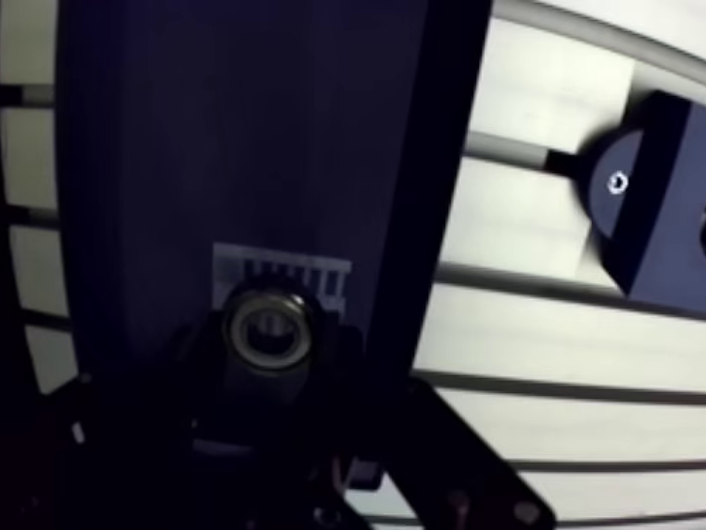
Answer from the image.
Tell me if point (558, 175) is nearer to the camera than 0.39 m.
Yes
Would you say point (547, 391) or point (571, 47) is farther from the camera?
Comparing point (571, 47) and point (547, 391), the more distant object is point (547, 391).
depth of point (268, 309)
The distance between the camera and point (268, 309) comes out to 0.171 m.
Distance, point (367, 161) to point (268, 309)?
The real-world distance between point (367, 161) and point (268, 309) is approximately 0.058 m.
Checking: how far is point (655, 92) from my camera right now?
From the viewpoint of this photo, point (655, 92) is 0.166 m away.
